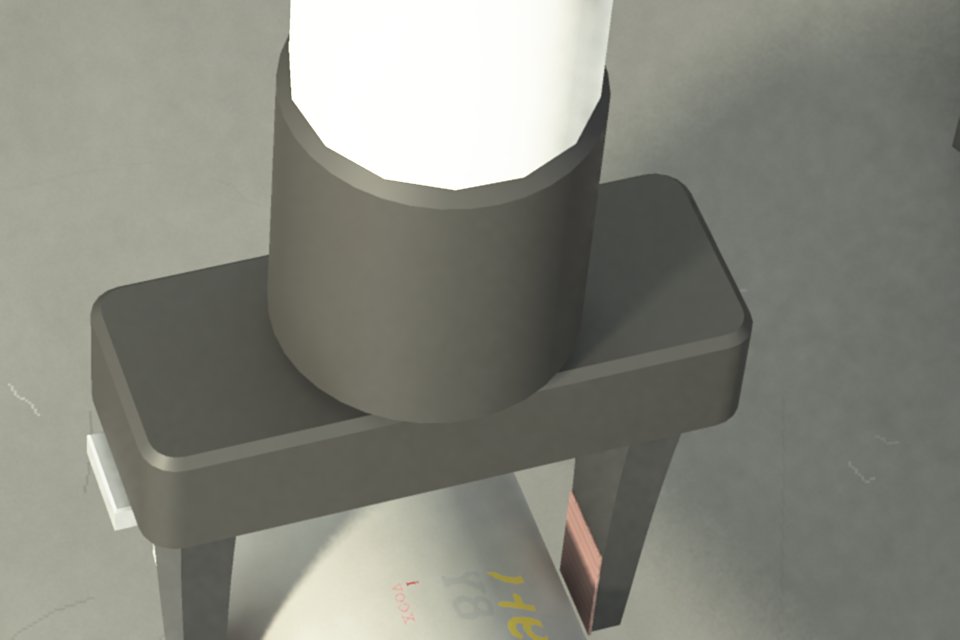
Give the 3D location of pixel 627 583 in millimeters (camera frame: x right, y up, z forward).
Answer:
(29, -52, 815)

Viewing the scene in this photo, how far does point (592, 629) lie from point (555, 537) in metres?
0.149

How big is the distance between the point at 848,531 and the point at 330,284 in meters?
0.297

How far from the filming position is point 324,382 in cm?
72.3

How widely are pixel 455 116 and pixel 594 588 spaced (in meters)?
0.173

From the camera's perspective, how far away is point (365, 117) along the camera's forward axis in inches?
26.41

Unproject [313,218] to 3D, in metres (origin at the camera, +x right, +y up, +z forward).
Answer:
(-0.028, 0.017, 0.695)

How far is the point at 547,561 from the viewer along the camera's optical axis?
32.31 inches

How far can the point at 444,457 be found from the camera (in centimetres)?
73.9

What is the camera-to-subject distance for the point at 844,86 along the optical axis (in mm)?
1015

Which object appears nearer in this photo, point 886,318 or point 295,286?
point 295,286

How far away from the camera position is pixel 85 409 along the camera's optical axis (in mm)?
985

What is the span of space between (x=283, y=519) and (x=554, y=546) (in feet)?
0.789

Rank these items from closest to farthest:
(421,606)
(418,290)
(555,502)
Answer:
1. (418,290)
2. (421,606)
3. (555,502)

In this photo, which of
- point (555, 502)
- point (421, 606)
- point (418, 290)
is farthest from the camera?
point (555, 502)

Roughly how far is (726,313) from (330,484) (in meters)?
0.078

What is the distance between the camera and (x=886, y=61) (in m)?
1.017

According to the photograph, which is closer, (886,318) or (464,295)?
(464,295)

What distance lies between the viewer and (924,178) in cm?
100.5

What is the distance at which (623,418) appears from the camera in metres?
0.749

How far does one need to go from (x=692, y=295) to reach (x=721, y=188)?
10.18 inches

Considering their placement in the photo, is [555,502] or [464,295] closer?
[464,295]

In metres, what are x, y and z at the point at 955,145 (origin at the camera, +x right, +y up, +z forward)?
(0.115, 0.042, 1.004)
